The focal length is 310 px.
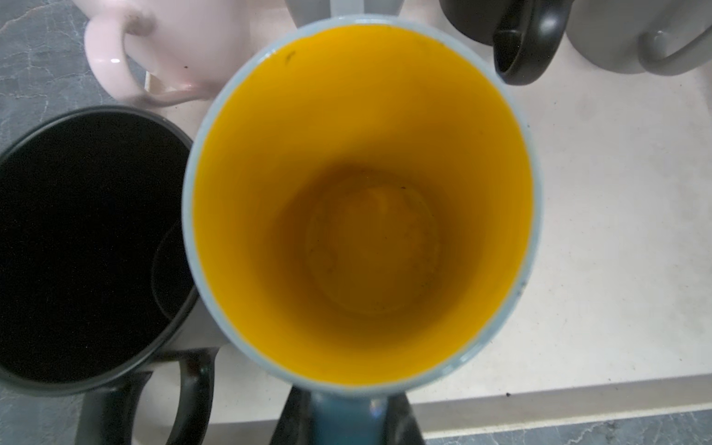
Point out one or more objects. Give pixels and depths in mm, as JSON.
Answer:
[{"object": "black mug", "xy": [66, 246], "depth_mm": 115}]

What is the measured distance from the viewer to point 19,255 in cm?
10.0

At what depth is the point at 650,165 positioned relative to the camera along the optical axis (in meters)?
0.19

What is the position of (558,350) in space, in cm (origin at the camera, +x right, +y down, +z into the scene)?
(10.6, 6.3, 17.0)

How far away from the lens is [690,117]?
197 mm

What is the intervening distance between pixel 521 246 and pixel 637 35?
0.20 m

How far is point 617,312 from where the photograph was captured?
0.17m

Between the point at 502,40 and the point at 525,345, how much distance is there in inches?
5.82

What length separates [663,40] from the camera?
17.0 centimetres

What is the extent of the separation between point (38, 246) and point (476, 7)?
0.713 ft

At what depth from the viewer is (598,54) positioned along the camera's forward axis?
19.9 cm

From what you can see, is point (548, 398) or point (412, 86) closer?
point (412, 86)

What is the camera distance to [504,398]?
0.17 meters

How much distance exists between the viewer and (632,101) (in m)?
0.20

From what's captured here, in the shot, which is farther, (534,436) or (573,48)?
(573,48)

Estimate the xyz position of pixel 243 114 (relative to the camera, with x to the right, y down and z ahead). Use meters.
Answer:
(-0.028, -0.025, 0.074)

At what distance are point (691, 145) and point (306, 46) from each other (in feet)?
0.81
